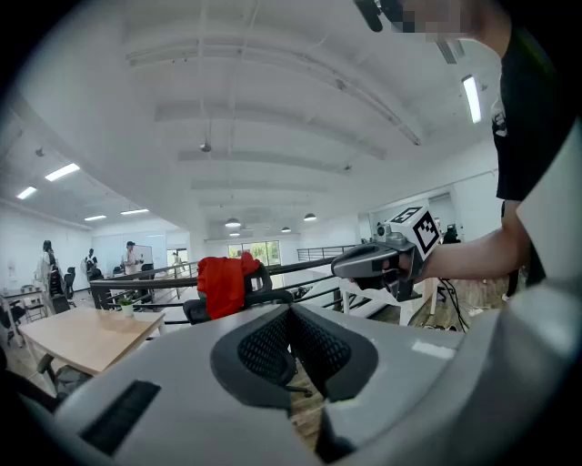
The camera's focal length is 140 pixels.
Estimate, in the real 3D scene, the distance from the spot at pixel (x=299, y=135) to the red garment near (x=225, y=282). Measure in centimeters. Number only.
351
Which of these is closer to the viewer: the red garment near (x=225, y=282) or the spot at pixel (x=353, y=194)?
red garment near (x=225, y=282)
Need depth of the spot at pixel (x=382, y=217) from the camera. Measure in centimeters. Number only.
567
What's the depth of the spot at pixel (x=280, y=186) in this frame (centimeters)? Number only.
502
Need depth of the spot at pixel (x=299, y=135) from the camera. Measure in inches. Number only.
112
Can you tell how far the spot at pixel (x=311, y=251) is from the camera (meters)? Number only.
6.99
